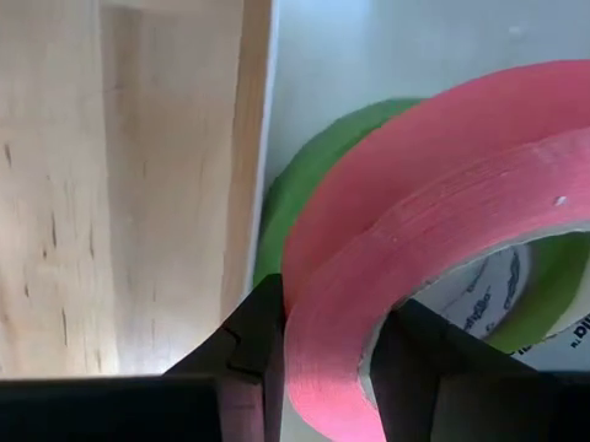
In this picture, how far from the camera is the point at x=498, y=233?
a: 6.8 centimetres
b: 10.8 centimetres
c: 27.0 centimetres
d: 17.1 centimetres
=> a
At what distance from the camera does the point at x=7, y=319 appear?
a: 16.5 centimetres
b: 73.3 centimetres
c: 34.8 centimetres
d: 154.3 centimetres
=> a
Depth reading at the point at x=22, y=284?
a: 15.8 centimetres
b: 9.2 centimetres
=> a
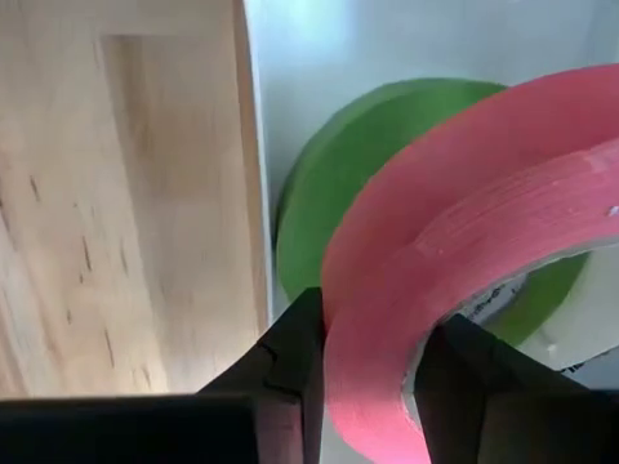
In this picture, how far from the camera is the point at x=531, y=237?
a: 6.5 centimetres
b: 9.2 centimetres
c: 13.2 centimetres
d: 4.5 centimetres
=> a
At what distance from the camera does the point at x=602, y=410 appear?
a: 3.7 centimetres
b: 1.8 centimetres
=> a
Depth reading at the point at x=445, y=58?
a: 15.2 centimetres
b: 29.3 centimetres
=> a
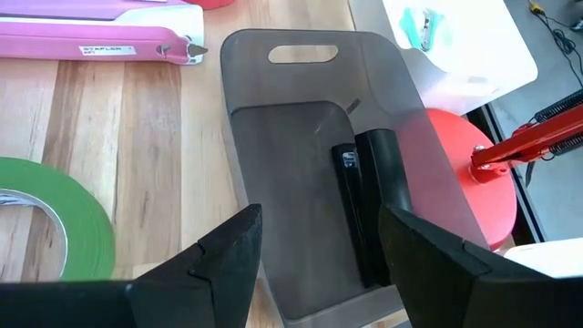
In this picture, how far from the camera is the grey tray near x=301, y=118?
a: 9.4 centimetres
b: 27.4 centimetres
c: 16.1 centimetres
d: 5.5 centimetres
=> b
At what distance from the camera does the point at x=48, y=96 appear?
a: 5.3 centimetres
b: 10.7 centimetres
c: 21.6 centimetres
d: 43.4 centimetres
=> c
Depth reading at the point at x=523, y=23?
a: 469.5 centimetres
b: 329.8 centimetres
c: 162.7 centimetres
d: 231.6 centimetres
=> d
